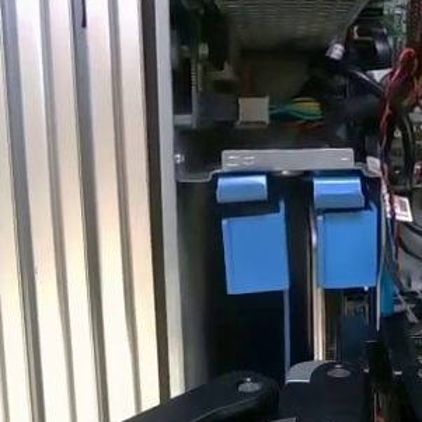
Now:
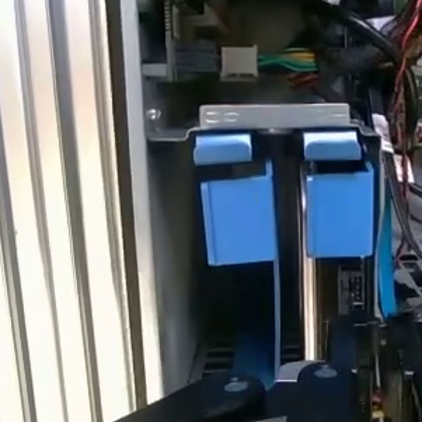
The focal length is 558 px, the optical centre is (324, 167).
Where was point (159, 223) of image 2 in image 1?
[183, 256]
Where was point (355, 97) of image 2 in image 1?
[357, 142]
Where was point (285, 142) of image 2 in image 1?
[296, 183]
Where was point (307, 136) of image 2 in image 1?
[316, 178]
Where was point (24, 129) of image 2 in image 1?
[47, 173]
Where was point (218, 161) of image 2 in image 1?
[237, 200]
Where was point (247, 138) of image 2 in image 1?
[263, 179]
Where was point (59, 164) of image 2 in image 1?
[79, 206]
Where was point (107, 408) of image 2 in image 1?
out of view
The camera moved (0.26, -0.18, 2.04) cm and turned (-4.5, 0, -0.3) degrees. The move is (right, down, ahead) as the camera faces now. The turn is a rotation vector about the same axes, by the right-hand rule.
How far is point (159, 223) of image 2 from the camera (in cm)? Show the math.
In image 1: (183, 256)
Lens distortion: small
Corrected for the turn = (183, 256) rotated by (4.5, 0, 0.3) degrees = (184, 211)
Parallax in x = 184 - 159 = 25 px
Pixels from centre = 184 - 324 = -140 px
Depth = (focal length * move right - pixels from centre * move ahead) / parallax = (558 * 0.26 - (-140) * 2.04) / 25 = (145.08 - (-285.6)) / 25 = 430.68 / 25 = 17.2 cm
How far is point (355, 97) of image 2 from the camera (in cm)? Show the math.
In image 1: (357, 142)
Lens distortion: small
Corrected for the turn = (357, 142) rotated by (4.5, 0, 0.3) degrees = (357, 98)
Parallax in x = 357 - 355 = 2 px, too small to triangulate
Estimated depth ~ 25.2 cm
